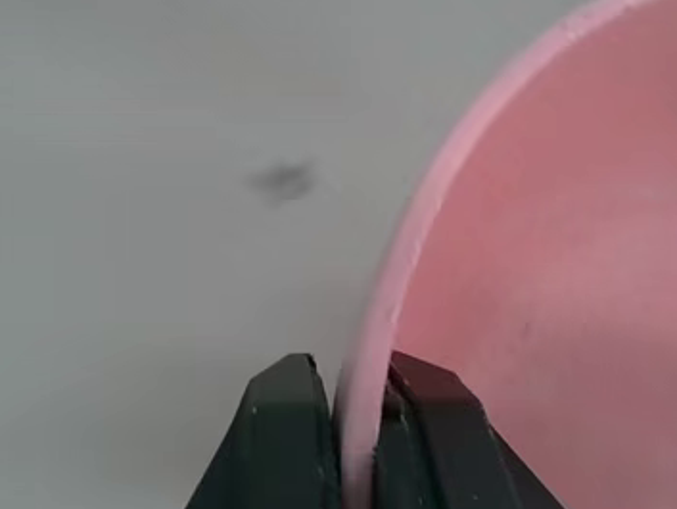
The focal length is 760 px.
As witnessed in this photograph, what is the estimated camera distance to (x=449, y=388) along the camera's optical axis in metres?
0.077

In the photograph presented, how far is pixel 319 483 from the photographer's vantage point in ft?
0.214

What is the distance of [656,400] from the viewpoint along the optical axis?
136 mm

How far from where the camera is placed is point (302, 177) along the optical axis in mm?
161

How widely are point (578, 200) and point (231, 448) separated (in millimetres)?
78

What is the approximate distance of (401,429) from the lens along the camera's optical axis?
0.242ft

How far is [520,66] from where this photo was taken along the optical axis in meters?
0.083

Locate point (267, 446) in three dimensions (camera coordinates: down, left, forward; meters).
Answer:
(0.018, 0.007, 0.068)

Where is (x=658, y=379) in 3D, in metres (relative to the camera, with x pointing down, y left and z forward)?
(0.022, -0.056, 0.136)

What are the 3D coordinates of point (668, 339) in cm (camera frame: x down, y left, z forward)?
(1.5, -5.7, 13.6)

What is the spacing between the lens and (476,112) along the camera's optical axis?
0.081 meters

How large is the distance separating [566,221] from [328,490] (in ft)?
0.250

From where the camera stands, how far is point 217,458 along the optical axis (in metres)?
0.070

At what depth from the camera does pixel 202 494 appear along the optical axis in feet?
0.218
